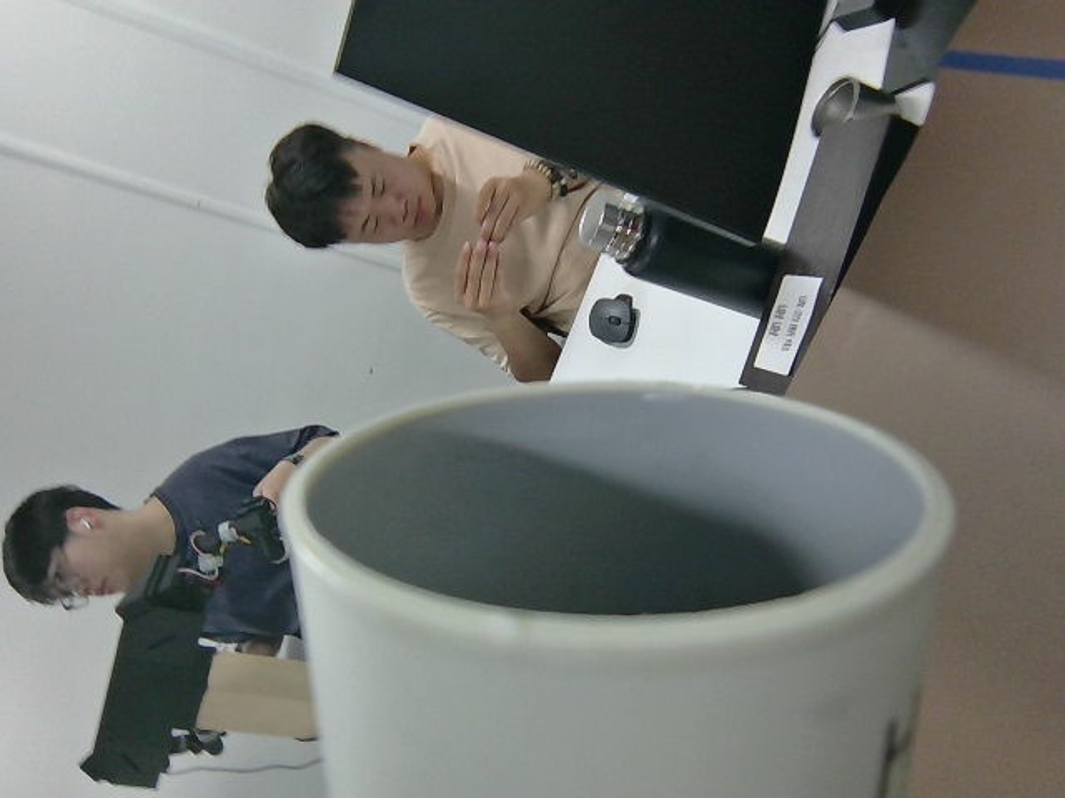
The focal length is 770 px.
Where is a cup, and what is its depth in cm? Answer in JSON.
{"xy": [578, 591], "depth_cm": 14.7}
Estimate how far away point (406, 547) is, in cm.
12.8
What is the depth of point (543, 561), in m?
0.143
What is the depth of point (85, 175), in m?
2.061
